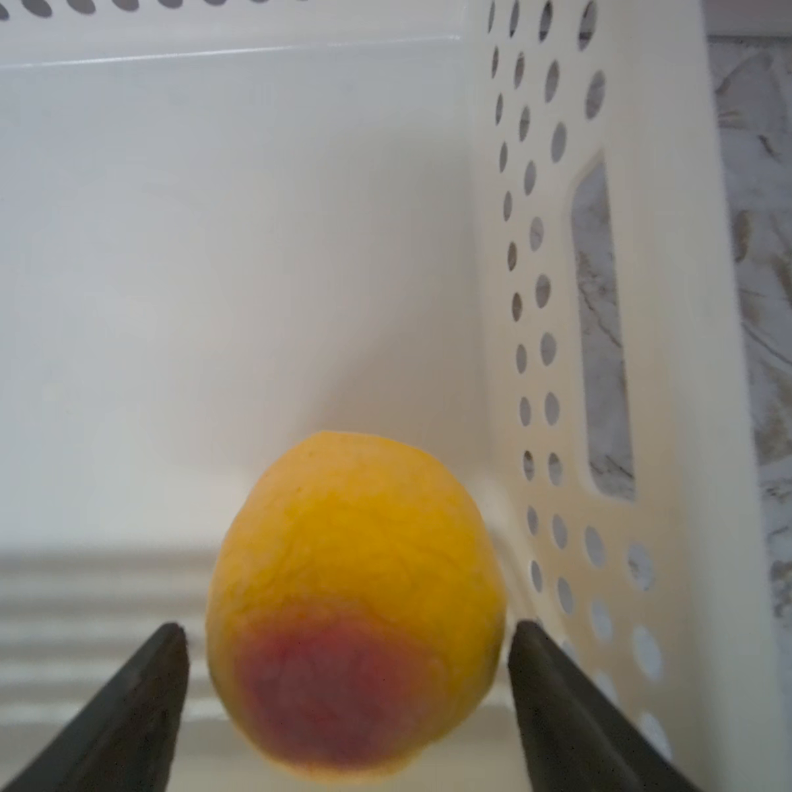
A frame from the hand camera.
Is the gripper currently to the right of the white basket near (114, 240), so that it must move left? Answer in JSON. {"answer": true}
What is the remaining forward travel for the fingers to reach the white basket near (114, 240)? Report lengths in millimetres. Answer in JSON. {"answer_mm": 99}
